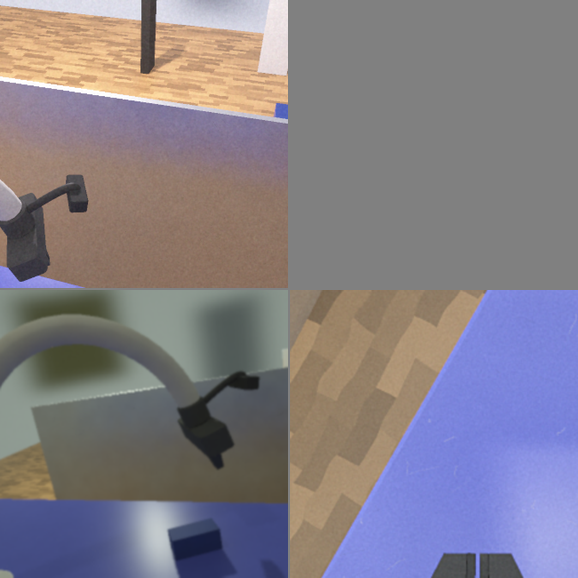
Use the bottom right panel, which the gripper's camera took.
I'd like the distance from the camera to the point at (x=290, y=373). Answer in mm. About 1114 mm from the camera.
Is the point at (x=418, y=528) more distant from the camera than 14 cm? Yes
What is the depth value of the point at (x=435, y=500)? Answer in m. The camera is 0.253 m from the point at (x=435, y=500).
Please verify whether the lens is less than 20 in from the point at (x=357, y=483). No
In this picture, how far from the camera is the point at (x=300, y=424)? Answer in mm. Depth: 1128 mm.
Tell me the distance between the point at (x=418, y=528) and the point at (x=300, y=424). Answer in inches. roughly 35.9 in
